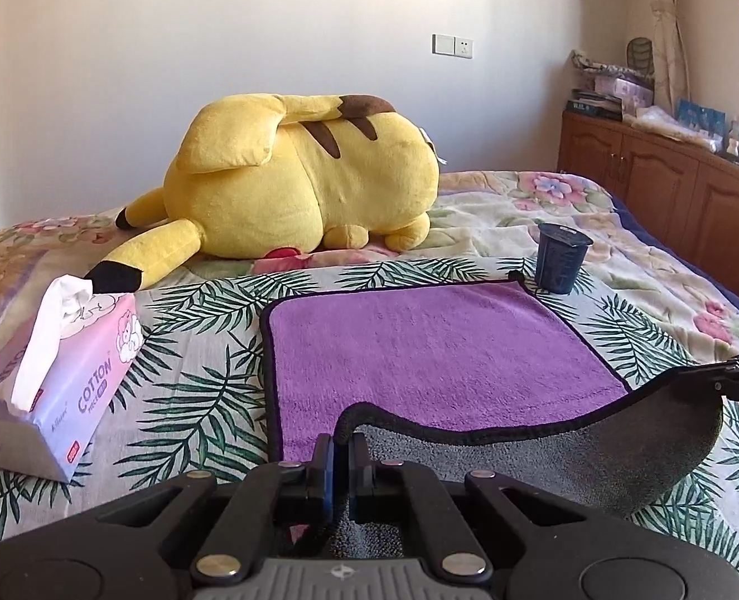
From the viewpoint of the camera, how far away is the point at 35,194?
123.3 cm

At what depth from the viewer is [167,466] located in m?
0.216

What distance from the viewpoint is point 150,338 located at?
0.331m

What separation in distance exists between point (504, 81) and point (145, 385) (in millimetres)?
1777

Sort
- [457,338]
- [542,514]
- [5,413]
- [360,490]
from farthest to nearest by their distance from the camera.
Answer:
[457,338] → [5,413] → [360,490] → [542,514]

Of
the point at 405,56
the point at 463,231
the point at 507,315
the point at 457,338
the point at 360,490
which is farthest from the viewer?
the point at 405,56

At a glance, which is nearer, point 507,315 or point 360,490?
point 360,490

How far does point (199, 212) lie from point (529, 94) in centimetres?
165.3

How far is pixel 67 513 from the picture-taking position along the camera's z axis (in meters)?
0.171

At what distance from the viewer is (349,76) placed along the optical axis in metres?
1.408

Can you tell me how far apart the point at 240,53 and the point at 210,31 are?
5.76 inches

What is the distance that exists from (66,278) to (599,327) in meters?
0.492

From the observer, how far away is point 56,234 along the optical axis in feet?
1.934

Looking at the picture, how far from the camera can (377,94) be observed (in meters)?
1.468

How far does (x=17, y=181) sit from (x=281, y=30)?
3.922 ft

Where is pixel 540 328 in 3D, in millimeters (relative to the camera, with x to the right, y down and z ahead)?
(165, 24, 375)

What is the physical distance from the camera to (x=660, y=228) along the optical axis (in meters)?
1.238

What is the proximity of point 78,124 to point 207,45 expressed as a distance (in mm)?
564

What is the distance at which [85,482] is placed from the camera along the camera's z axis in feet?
0.636

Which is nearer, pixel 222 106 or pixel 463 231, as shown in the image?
pixel 222 106

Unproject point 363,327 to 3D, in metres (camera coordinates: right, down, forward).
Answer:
(-0.005, 0.024, 0.360)

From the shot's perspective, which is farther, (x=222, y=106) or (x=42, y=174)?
(x=42, y=174)

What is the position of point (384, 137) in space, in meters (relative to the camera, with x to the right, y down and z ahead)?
(0.022, -0.226, 0.547)
